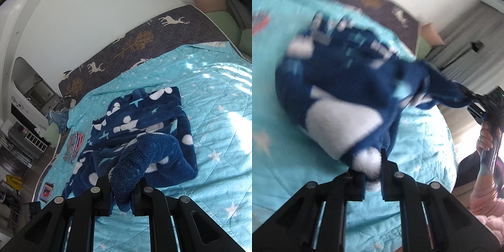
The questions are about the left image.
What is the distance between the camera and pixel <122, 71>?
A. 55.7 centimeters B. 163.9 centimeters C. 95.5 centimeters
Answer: C. 95.5 centimeters
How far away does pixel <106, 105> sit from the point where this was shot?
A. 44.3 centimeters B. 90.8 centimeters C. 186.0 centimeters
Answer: B. 90.8 centimeters
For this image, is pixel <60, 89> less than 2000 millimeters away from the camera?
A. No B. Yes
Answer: B. Yes
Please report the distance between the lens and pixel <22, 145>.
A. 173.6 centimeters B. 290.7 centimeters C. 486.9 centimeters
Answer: B. 290.7 centimeters
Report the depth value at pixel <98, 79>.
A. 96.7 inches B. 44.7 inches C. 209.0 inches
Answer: B. 44.7 inches
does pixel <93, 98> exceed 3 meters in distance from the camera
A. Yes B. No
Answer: B. No
